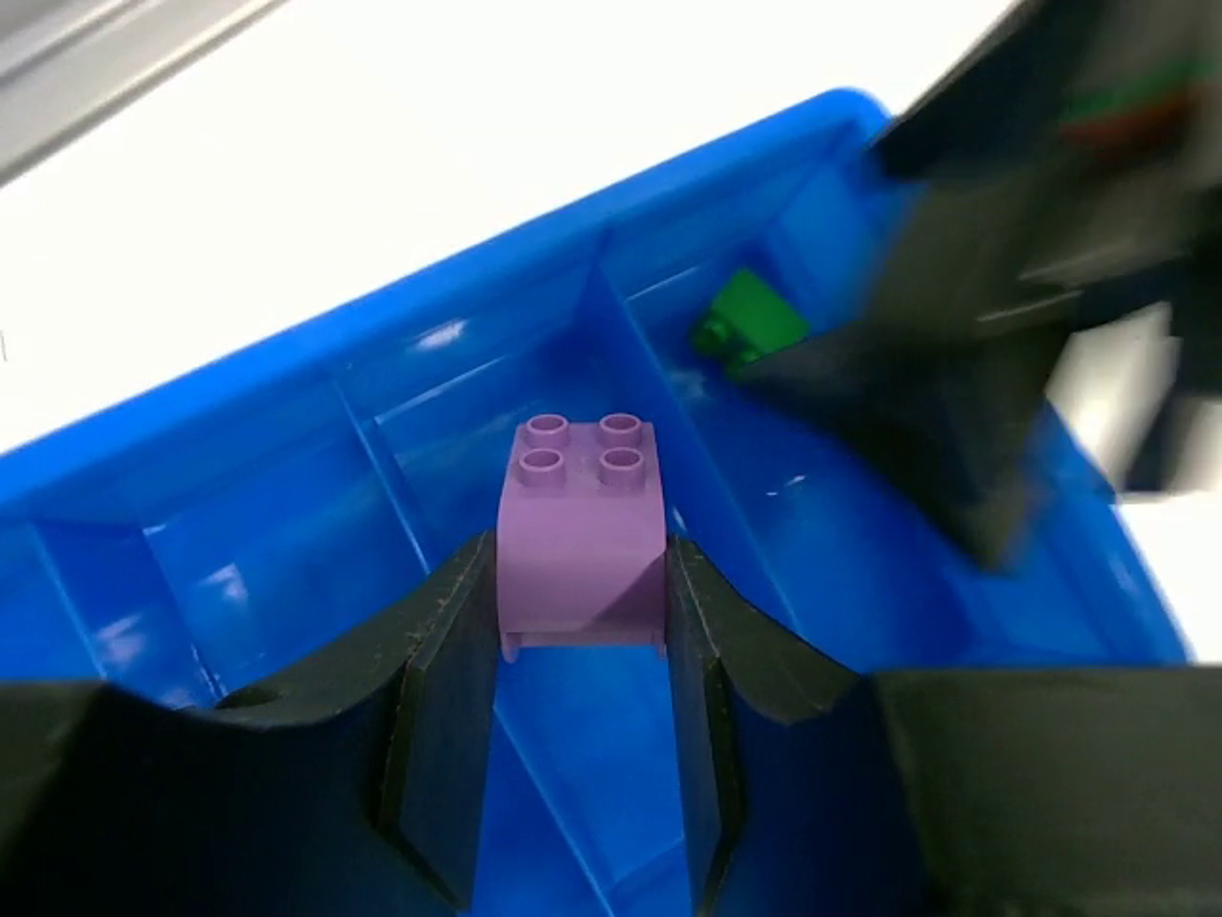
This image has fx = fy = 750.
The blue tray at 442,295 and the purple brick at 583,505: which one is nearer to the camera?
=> The purple brick
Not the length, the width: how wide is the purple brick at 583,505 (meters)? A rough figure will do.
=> 0.03 meters
